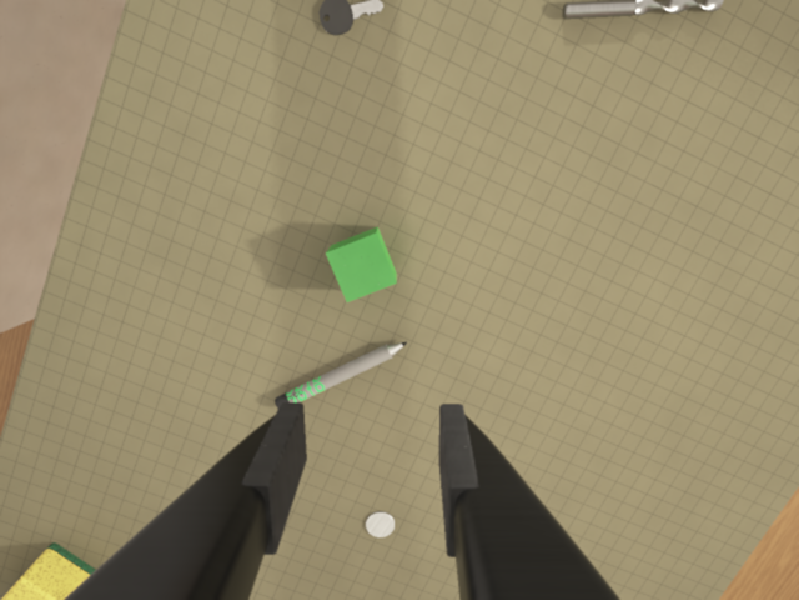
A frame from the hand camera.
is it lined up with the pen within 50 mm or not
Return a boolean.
false
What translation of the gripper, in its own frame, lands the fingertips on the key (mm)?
32 left; 148 up; 240 forward
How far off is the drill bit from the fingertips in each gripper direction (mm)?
146 right; 151 up; 241 forward
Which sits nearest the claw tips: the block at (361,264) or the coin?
block
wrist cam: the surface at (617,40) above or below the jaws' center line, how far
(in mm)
135 up
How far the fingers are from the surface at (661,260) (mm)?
308
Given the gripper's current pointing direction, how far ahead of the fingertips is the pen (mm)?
222
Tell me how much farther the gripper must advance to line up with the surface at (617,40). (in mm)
249
